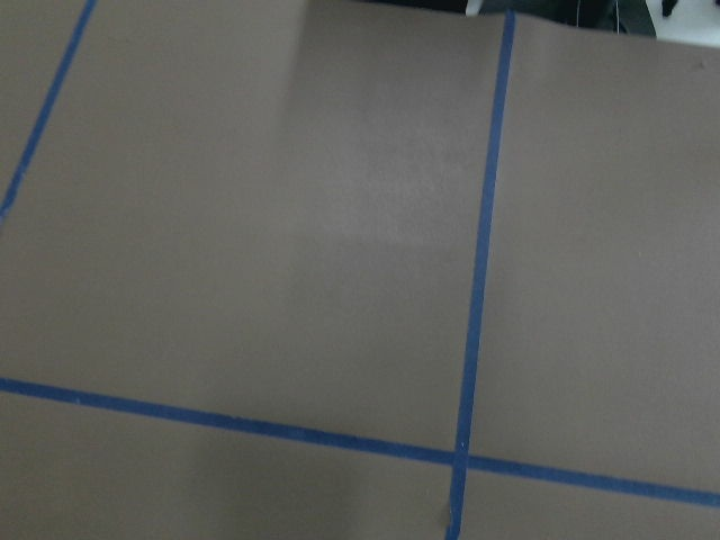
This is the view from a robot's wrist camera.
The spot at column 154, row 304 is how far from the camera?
41.3 cm
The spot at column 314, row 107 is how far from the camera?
46.5 cm
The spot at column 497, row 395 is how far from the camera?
39.2 cm
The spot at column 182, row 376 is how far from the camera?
39.7 cm
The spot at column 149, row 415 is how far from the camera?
38.8 cm
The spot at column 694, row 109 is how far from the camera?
46.5 cm
